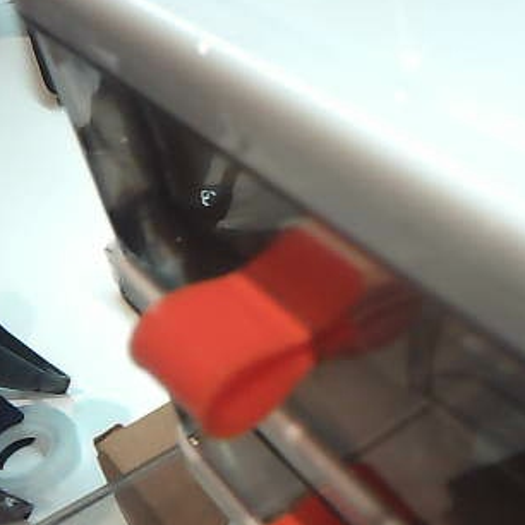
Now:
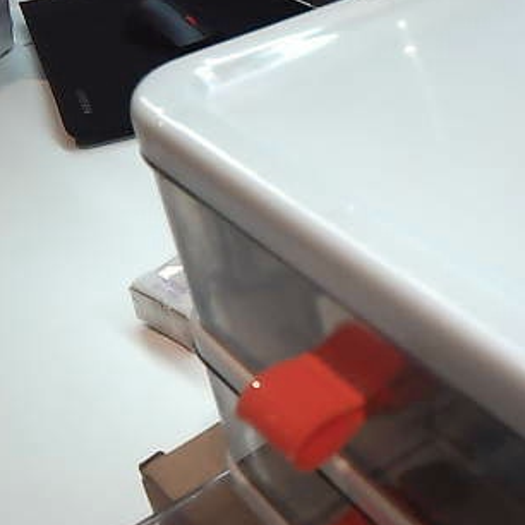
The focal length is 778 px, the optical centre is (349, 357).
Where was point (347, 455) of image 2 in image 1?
[301, 420]
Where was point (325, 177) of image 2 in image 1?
[252, 2]
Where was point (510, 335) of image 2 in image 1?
out of view
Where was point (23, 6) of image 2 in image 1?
out of view
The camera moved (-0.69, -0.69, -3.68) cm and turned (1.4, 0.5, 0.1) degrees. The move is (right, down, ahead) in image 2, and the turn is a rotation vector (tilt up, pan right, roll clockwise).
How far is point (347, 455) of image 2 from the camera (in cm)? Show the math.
Match in image 1: (301, 420)
Lens distortion: small
With the camera's turn undone = (301, 420) rotated by (-1.4, -0.5, -0.1) degrees = (294, 439)
Disparity in x = 294 - 347 = -53 px
Pixels from centre = 294 - 349 = -55 px
Depth = (focal length × move right - pixels from centre × move ahead) / disparity = (778 × (-0.69) - (-55) × (-3.68)) / (-53) = (-536.82 - 202.4) / (-53) = -739.22 / (-53) = 13.9 cm
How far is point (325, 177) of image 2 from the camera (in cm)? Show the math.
Match in image 1: (252, 2)
Lens distortion: small
With the camera's turn undone = (252, 2) rotated by (-1.4, -0.5, -0.1) degrees = (246, 25)
Disparity in y = 25 - 177 = -152 px
Pixels from centre = 25 - 357 = -332 px
Depth = (focal length × move down - pixels from centre × move ahead) / disparity = (778 × (-0.69) - (-332) × (-3.68)) / (-152) = (-536.82 - 1221.76) / (-152) = -1758.58 / (-152) = 11.6 cm
